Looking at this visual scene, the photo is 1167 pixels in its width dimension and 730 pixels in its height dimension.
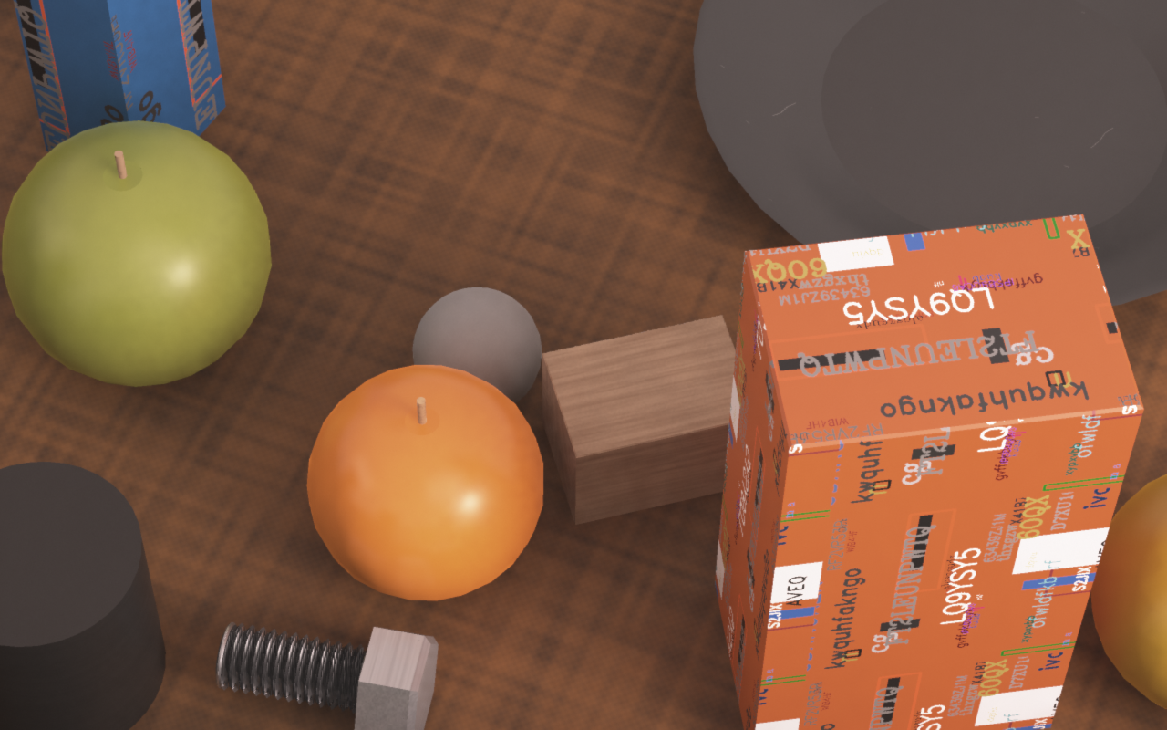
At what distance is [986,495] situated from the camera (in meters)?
0.733

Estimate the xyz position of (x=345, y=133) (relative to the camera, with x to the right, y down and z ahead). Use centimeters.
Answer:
(-8.0, -7.7, 97.2)

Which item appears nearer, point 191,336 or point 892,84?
point 191,336

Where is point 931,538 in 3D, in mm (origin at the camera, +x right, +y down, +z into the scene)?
(89, 45, 746)

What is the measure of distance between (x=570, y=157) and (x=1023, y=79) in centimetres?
15.7

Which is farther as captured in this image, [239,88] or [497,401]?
[239,88]

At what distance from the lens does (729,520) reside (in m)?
0.821

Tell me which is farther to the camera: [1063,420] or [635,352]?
[635,352]

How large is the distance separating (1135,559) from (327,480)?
0.229 m

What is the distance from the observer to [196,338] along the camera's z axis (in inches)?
34.26

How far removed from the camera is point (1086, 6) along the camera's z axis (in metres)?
1.003

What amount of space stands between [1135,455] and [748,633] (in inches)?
6.32

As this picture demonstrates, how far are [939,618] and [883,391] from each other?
0.311ft

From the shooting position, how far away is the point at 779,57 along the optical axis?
3.215 ft

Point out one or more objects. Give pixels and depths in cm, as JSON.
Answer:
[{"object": "bolt", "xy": [335, 672], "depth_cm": 82.7}, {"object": "box", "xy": [919, 475], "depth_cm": 72.0}]

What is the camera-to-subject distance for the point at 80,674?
80.2 cm

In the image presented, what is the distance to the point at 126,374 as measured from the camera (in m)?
0.876

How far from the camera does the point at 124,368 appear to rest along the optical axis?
872 mm
